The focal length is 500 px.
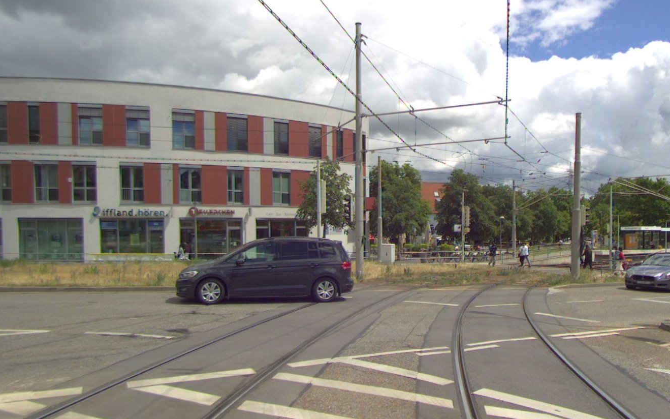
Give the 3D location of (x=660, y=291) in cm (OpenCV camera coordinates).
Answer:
(1192, 286, 1715)

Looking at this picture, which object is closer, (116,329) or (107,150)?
(116,329)

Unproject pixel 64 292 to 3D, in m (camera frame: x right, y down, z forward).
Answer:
(-7.66, 2.30, 15.00)

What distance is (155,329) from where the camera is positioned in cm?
905

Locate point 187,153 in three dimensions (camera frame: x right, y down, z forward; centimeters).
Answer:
(-1107, -399, 3948)

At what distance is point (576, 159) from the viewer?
2100 centimetres

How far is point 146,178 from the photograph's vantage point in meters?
38.7

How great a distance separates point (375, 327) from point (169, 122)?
34.0 metres

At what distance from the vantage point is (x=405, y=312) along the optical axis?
10.9 metres

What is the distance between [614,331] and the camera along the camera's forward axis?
866cm

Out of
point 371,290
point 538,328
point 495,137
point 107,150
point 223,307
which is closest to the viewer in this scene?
point 538,328

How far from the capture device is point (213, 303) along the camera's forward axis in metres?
12.6

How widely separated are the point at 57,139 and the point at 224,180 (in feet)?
37.9

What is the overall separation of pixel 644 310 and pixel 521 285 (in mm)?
7030

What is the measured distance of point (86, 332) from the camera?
8.52 m

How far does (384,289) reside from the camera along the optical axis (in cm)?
1622

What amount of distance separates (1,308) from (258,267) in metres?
5.60

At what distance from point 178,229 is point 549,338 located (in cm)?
3476

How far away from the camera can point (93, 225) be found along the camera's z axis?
38.0m

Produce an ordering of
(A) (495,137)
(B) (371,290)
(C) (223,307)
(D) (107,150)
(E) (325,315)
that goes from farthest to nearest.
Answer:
(D) (107,150) → (A) (495,137) → (B) (371,290) → (C) (223,307) → (E) (325,315)

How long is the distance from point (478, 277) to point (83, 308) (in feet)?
53.4

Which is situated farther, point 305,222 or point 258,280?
point 305,222
